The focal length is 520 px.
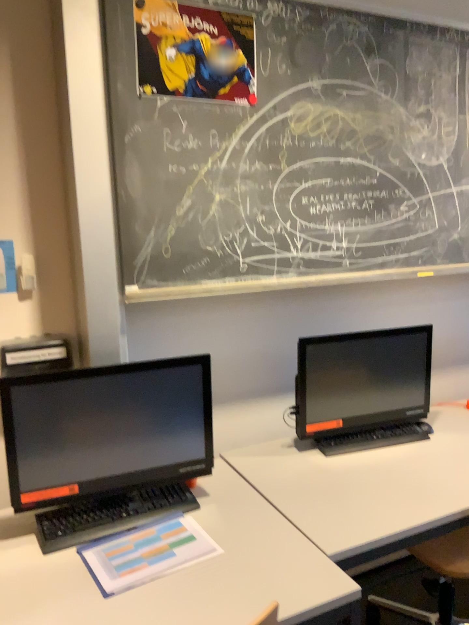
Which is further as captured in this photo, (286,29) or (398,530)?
(286,29)

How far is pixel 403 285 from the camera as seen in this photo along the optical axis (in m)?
2.50

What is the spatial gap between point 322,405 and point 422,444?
0.42 metres

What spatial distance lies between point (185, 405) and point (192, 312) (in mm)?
572

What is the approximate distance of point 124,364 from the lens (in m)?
1.66

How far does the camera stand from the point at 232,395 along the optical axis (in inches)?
87.4

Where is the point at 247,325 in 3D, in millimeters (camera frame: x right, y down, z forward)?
(56, 80, 2207)

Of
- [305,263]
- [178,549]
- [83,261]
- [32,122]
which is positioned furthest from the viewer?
[305,263]

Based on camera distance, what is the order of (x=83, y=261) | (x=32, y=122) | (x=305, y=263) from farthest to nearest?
(x=305, y=263) > (x=32, y=122) > (x=83, y=261)

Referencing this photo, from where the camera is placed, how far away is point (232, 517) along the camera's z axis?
5.02ft

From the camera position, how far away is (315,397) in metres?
1.96

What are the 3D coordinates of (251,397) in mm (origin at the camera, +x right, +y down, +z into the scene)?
(78, 399, 2264)

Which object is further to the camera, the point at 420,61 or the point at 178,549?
the point at 420,61

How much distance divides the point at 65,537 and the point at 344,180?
1546 millimetres

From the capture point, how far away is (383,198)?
2.12 metres

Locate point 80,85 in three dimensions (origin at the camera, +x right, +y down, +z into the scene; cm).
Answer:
(-46, -66, 158)

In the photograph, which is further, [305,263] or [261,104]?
[305,263]

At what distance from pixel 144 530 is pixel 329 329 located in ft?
4.13

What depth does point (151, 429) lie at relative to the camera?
1.56m

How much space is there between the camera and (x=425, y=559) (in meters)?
1.79

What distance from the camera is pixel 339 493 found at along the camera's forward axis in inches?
65.1

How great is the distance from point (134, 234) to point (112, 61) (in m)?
0.54

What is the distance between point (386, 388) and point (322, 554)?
847 millimetres
